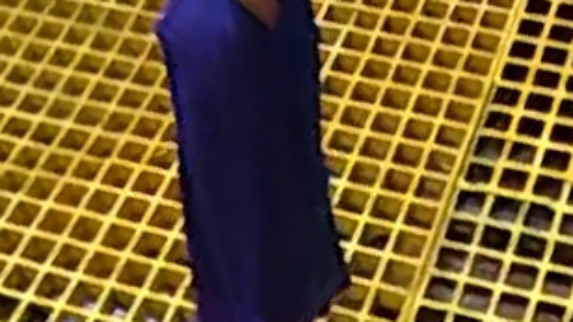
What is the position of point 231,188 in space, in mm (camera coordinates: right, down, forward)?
(-31, 16, 745)

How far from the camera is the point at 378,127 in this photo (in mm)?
1543

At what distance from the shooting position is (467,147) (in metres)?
1.504

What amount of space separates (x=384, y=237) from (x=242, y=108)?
736mm

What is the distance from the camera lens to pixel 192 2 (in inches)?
27.54

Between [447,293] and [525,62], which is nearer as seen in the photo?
[447,293]

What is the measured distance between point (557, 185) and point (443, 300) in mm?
202

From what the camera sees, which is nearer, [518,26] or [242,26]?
[242,26]

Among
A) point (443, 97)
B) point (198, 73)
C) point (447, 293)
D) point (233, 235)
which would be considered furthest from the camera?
point (443, 97)

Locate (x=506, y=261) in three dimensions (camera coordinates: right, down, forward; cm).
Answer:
(24.0, 11.0, 141.3)

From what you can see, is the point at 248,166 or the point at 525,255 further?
the point at 525,255

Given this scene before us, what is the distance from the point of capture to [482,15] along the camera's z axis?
1.648 m

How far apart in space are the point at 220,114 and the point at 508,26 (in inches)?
38.88

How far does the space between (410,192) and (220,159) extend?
776 mm

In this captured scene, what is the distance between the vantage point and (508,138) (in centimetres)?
152.2

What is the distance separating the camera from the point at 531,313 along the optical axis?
136.5 cm

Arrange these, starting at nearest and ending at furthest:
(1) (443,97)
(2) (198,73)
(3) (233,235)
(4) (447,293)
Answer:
(2) (198,73) < (3) (233,235) < (4) (447,293) < (1) (443,97)

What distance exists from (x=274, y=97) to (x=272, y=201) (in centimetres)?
7.0

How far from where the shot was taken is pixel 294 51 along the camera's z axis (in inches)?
29.91

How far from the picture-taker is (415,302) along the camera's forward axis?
4.544ft

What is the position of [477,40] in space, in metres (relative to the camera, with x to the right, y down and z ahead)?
(0.240, -0.152, 1.620)

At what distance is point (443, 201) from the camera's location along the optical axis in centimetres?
146.8

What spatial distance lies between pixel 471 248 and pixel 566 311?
0.129 meters
